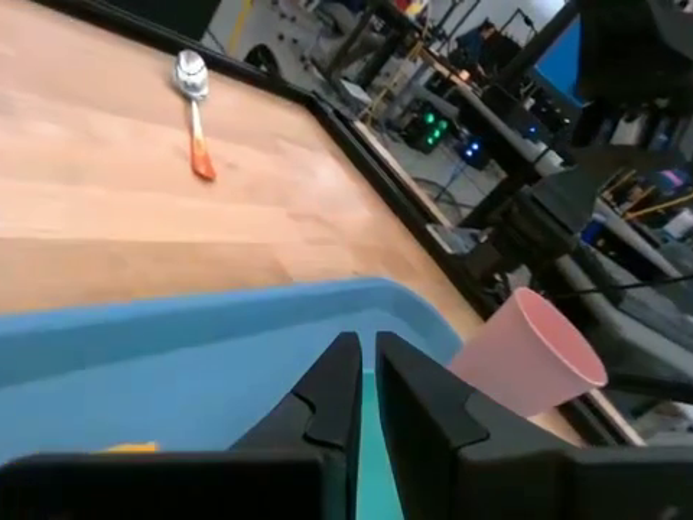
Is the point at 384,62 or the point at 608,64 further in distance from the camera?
the point at 384,62

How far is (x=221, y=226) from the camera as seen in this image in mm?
359

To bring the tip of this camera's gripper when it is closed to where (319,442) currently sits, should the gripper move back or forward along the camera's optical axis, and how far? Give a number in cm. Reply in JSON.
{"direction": "back", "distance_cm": 5.1}

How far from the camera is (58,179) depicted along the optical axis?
0.280 metres

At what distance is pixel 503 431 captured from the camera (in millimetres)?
63

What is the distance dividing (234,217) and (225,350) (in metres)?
0.143

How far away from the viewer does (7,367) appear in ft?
0.577

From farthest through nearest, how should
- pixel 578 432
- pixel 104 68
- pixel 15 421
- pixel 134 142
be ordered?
1. pixel 578 432
2. pixel 104 68
3. pixel 134 142
4. pixel 15 421

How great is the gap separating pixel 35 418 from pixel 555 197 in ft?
1.704

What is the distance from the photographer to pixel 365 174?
0.671 metres

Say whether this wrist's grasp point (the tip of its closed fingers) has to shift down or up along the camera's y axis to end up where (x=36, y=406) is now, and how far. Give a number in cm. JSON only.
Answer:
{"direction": "down", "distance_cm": 3.9}

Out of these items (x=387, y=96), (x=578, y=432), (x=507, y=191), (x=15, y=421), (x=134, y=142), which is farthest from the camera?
(x=387, y=96)

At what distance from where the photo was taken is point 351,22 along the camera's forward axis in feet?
15.716

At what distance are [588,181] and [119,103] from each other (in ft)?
1.592

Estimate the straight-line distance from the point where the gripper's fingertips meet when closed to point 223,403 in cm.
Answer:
15.8

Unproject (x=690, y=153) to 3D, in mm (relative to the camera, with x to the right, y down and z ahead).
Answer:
(160, -49, 226)

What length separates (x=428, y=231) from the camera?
2.012ft

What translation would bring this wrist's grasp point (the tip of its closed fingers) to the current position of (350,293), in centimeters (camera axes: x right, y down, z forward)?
(-0.2, 0.7, 26.3)

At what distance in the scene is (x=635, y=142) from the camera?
235 mm

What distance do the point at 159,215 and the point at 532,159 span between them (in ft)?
2.885

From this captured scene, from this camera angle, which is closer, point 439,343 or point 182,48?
point 439,343

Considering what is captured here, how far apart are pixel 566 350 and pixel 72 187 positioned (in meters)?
0.358

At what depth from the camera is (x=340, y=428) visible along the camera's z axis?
63mm

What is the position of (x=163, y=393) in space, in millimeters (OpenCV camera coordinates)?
(-89, 65, 222)

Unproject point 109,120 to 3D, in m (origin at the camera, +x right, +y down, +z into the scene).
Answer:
(-0.188, -0.110, 0.359)

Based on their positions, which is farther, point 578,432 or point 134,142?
point 578,432
